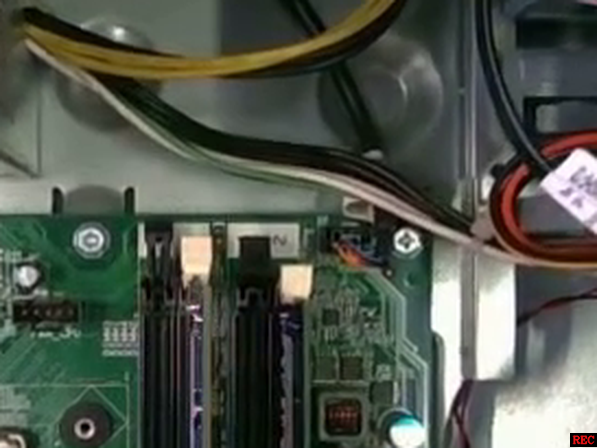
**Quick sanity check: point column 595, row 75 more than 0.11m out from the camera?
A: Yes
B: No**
A

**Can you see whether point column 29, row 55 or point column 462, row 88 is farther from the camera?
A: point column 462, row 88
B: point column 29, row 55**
A

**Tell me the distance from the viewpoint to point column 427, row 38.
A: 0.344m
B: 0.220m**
B

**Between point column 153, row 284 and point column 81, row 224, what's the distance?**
0.022m

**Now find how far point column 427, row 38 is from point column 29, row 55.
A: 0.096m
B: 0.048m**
A

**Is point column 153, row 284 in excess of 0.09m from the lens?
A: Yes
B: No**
A

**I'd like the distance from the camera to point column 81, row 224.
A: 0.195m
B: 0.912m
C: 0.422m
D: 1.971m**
A

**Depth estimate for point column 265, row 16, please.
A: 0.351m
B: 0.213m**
B

